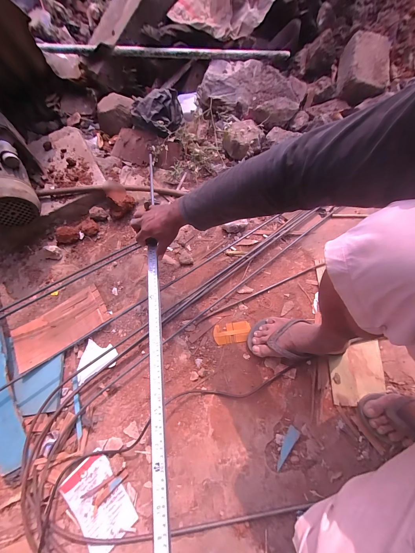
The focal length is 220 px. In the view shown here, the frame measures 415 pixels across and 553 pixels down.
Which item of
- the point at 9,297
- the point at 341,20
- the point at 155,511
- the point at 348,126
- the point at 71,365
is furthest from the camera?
the point at 341,20

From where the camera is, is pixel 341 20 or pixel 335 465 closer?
pixel 335 465

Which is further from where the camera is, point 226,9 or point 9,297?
point 226,9

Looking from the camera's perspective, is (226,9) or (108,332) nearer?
(108,332)

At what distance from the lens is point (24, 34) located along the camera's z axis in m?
0.67

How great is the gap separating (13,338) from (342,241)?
787mm

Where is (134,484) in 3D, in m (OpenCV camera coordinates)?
(-0.165, 0.473, 0.501)

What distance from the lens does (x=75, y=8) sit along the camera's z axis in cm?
110.9

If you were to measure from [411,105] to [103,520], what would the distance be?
83.2 centimetres

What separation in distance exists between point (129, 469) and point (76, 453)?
0.437ft

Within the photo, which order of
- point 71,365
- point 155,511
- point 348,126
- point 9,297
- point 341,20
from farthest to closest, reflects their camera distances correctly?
point 341,20, point 9,297, point 71,365, point 155,511, point 348,126

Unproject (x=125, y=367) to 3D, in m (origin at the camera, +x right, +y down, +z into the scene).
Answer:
(-0.223, 0.247, 0.603)

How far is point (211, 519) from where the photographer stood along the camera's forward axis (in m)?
0.47

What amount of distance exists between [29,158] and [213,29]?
78.9 cm

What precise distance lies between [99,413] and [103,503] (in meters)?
0.17

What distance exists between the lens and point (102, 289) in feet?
2.22

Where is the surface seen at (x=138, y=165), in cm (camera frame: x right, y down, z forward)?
(-25.7, -41.2, 81.9)

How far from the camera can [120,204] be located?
708 millimetres

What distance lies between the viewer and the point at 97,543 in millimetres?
457

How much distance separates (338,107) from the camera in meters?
0.81

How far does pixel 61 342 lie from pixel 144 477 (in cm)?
38.9

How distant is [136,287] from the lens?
66.8 centimetres

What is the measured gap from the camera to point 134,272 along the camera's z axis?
2.237 feet
